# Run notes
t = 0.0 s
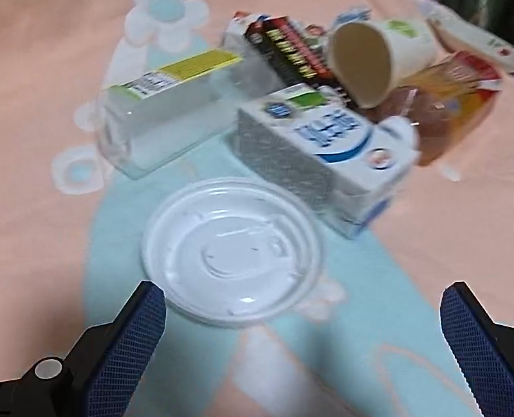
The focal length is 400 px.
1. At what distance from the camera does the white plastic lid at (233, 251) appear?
22.2 centimetres
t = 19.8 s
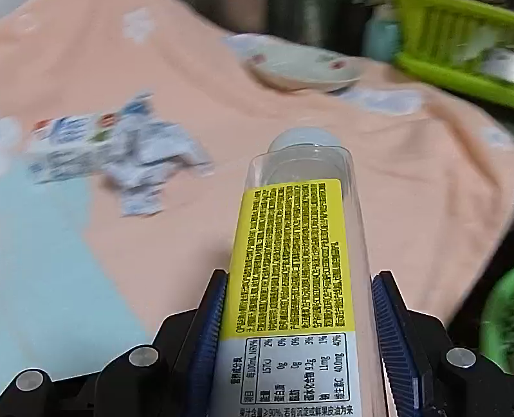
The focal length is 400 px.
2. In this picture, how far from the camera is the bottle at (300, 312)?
9.4 centimetres
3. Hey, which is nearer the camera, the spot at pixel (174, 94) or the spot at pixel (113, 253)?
the spot at pixel (113, 253)
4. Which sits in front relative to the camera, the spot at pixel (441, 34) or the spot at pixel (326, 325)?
the spot at pixel (326, 325)
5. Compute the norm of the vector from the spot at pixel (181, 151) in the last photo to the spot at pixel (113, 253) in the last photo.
12.5 centimetres
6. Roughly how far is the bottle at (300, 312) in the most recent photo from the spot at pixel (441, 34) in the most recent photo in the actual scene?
55.2 centimetres
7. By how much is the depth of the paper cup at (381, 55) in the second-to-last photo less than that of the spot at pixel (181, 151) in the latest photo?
11.2 centimetres
